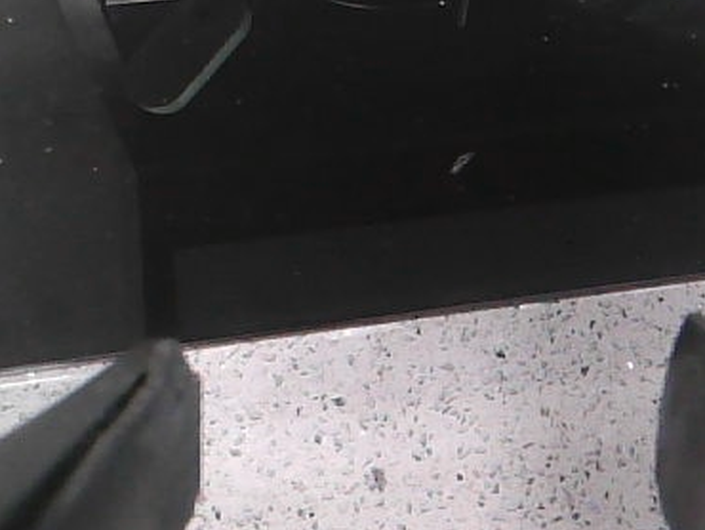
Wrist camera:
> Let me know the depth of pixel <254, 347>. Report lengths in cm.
27.0 cm.
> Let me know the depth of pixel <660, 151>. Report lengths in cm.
28.8 cm.
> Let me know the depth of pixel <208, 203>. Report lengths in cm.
28.4 cm.
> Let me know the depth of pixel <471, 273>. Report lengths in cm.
27.5 cm.
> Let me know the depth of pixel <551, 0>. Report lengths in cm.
30.8 cm.
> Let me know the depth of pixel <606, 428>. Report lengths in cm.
26.2 cm.
